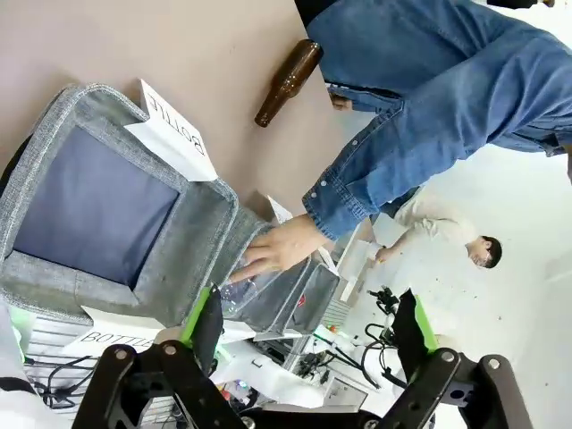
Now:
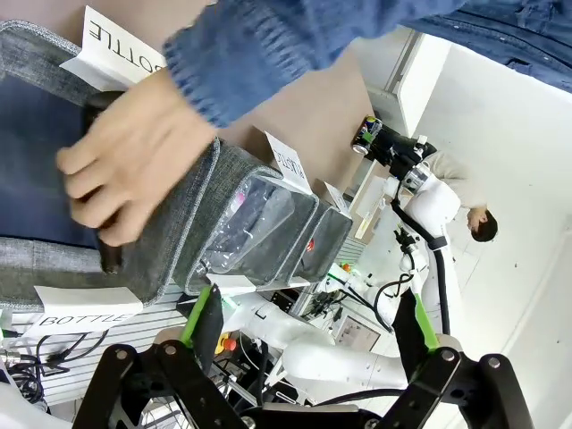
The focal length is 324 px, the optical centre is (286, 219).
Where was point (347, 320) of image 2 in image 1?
[334, 382]
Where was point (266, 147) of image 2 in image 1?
[267, 207]
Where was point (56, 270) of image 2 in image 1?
[93, 298]
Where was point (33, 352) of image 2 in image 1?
[44, 383]
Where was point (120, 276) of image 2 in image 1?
[147, 309]
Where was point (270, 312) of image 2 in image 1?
[266, 362]
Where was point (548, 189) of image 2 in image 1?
[527, 242]
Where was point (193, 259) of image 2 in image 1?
hidden
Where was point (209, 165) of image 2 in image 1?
[229, 219]
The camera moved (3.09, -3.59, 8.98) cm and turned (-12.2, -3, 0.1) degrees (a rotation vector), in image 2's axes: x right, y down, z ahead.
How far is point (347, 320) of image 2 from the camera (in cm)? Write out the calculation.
Same point in image 1: (334, 382)
Lens distortion: too large to triangulate
Estimated depth ~ 272.6 cm
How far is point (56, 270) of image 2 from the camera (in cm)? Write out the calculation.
Same point in image 1: (93, 298)
Lens distortion: too large to triangulate
Estimated depth ~ 30.5 cm
